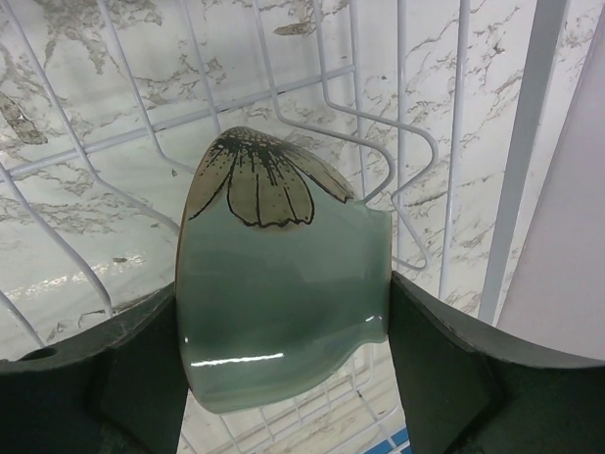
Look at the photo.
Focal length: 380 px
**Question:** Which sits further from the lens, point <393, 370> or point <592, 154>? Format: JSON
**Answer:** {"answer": "point <393, 370>"}

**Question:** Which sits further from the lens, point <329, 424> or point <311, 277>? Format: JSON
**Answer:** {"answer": "point <329, 424>"}

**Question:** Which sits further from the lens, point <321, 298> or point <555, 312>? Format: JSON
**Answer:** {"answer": "point <555, 312>"}

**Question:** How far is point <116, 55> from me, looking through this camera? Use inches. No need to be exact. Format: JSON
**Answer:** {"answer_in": 7}

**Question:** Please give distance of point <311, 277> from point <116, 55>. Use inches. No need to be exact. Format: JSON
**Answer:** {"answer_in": 5}

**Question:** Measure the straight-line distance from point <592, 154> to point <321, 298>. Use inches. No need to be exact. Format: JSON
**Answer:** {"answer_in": 14}

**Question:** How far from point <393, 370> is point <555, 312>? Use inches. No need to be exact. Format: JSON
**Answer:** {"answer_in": 7}

